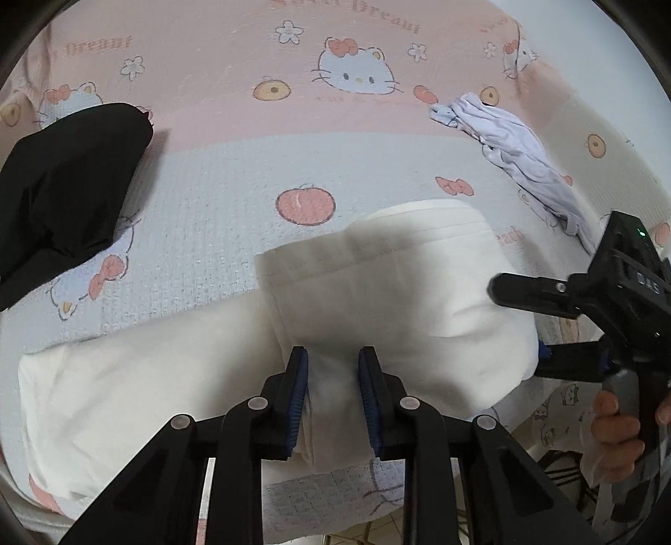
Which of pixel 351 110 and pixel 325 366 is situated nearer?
pixel 325 366

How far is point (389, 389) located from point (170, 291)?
6.74 inches

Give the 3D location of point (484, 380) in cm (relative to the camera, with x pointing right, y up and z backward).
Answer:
(8.4, -5.5, -11.8)

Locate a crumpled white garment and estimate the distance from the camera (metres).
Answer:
[515, 154], 0.309 metres

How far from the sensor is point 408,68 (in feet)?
1.222

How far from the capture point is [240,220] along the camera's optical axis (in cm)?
21.0

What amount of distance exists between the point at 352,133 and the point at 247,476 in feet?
1.149

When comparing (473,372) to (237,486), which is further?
(473,372)

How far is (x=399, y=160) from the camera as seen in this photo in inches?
11.11

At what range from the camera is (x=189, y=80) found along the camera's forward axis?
304 millimetres

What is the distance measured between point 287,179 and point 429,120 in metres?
0.306

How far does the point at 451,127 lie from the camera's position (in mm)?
370

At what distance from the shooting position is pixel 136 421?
108mm

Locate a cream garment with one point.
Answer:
(397, 284)

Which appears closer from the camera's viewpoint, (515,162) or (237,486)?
(237,486)

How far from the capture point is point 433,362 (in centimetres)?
11.9

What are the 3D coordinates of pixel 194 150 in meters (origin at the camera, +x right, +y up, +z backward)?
(-0.170, 0.160, -0.256)

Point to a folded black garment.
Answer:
(63, 201)

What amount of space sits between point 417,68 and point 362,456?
1.977ft

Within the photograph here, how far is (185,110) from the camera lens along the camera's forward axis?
1.023 ft
